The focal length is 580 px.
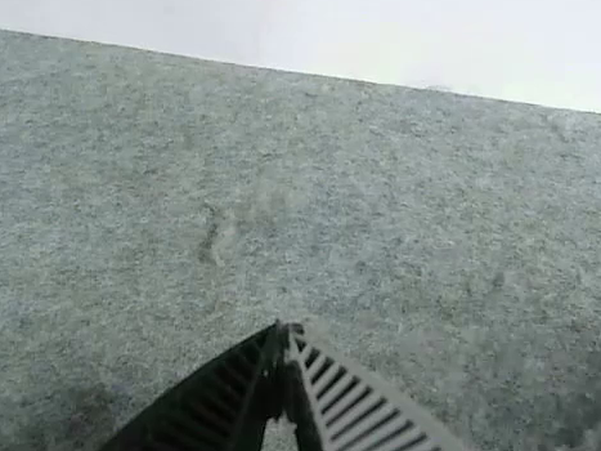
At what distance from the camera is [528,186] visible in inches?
13.92

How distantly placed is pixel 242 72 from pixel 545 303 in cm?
27.8

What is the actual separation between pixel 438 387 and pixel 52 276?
0.592 feet

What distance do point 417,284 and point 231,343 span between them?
0.096 metres

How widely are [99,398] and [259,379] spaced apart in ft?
0.449

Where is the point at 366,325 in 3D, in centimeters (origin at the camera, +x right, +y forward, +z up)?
(3.0, 25.9, -4.5)

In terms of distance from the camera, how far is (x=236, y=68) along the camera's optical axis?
1.471 feet

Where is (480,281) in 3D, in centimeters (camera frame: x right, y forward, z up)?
(9.0, 28.6, -2.8)

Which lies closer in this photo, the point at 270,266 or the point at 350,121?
the point at 270,266

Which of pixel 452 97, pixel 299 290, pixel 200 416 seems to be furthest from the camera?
pixel 452 97

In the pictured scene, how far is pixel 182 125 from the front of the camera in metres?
0.381

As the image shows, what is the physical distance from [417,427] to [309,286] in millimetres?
183

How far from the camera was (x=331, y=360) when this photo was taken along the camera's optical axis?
11.6 centimetres

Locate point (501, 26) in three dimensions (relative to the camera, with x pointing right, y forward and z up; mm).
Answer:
(140, 409, 139)

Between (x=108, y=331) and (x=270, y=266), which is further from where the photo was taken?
(x=270, y=266)

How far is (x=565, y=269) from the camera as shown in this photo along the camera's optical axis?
0.297 m

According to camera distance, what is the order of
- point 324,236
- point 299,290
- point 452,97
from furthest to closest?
point 452,97
point 324,236
point 299,290

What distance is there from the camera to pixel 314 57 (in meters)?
0.444

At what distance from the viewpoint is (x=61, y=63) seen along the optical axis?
435mm

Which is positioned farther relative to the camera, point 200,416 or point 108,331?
point 108,331

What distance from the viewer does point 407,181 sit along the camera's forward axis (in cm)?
35.0

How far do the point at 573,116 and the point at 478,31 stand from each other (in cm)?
9.5

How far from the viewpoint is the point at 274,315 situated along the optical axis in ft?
0.855
